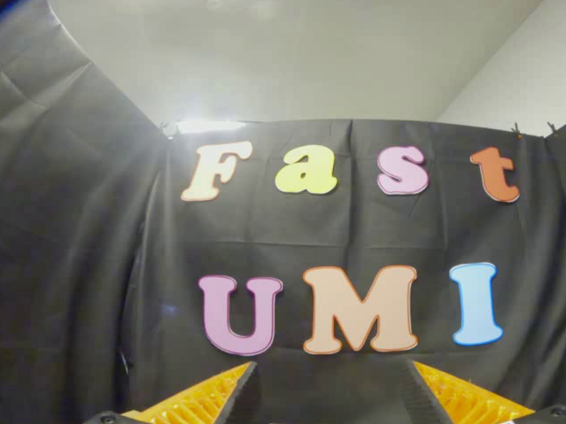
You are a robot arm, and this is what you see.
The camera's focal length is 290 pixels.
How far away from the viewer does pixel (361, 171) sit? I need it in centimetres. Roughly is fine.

103 centimetres

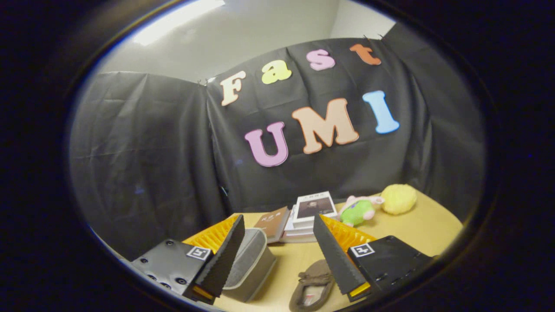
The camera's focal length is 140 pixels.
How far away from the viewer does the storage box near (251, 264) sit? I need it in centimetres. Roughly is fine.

25 centimetres

